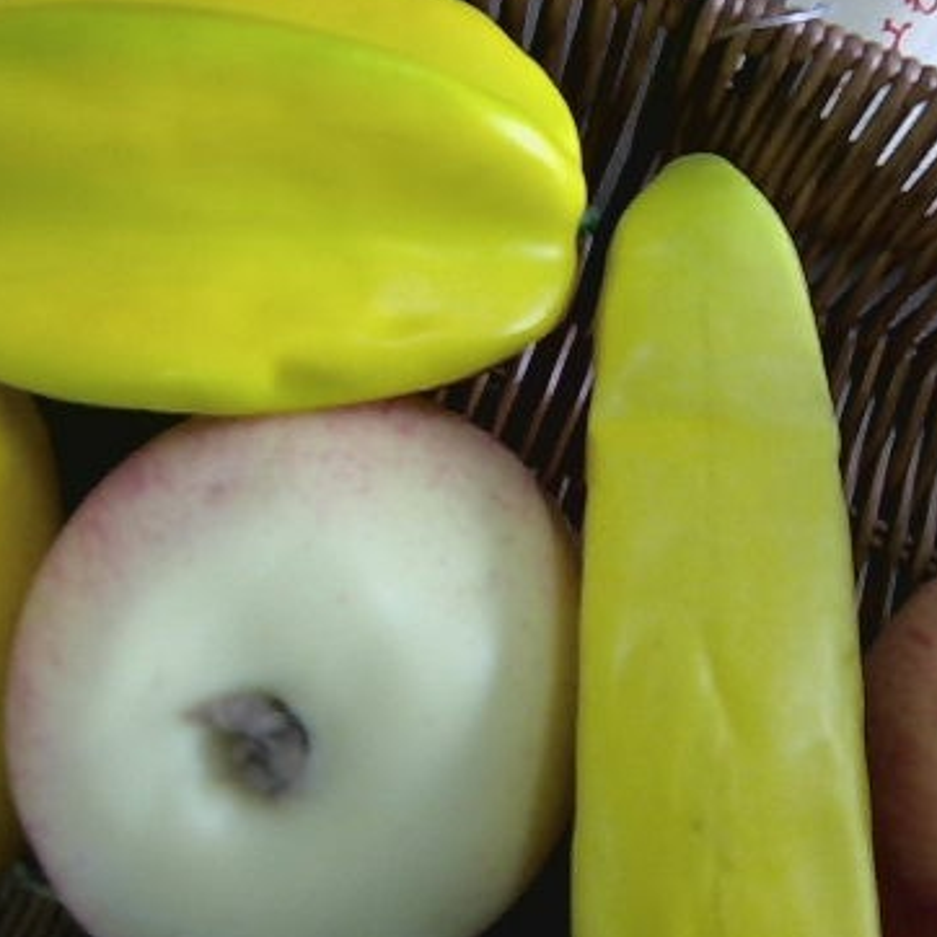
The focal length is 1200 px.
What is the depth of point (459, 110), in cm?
15.1
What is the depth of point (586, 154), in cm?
19.9
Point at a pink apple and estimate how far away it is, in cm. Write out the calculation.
Position in the image: (291, 687)
Opposite edges: (11, 698), (570, 698)
Size in the image = 570 − 11 = 559 px
True size ≈ 6.6 cm
Distance from the camera = focal length × true size ÷ size in the image = 1200 × 6.6 ÷ 559 = 14.2 cm
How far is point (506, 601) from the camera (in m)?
0.145
